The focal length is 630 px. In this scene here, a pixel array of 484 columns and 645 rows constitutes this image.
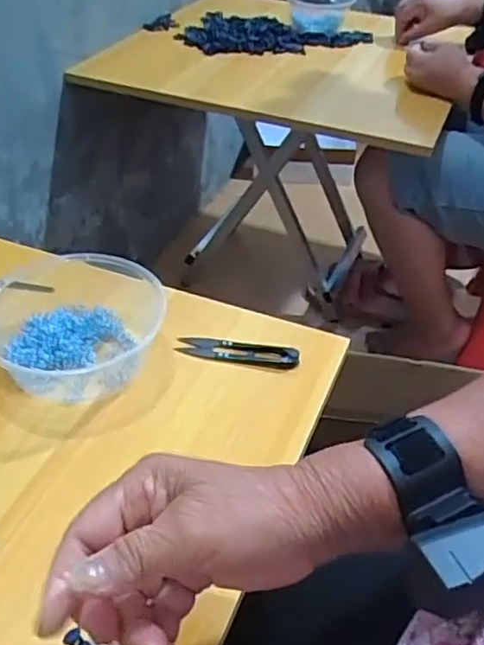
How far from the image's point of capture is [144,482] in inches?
11.49

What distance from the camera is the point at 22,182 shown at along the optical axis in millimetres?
993

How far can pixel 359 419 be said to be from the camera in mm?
983

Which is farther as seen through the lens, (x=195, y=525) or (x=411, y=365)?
(x=411, y=365)

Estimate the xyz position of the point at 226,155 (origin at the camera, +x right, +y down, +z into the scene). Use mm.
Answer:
(-41, -452, 1718)

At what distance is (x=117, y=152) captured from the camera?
1175mm

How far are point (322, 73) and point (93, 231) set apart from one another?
512 mm

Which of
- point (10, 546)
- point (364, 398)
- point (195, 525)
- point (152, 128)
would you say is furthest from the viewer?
point (152, 128)

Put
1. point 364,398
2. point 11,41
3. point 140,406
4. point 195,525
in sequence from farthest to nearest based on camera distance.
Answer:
point 364,398 > point 11,41 > point 140,406 > point 195,525

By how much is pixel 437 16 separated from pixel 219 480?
3.740 ft

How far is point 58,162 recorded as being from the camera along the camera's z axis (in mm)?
1072

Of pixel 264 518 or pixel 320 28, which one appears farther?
pixel 320 28

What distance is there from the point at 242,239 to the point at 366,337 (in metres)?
0.498

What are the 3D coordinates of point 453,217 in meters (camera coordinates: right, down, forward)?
(0.328, -0.162, 0.984)

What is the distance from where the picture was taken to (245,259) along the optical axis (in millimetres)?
1674

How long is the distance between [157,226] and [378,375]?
2.460ft

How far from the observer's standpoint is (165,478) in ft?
0.947

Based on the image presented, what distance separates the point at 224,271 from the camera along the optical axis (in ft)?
5.543

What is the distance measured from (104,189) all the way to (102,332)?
741 mm

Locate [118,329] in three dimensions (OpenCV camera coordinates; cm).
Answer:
(-10.5, 0.7, 53.0)

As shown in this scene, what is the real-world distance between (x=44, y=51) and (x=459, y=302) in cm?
104.7

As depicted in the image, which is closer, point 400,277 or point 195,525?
point 195,525

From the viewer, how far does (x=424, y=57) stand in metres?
0.996
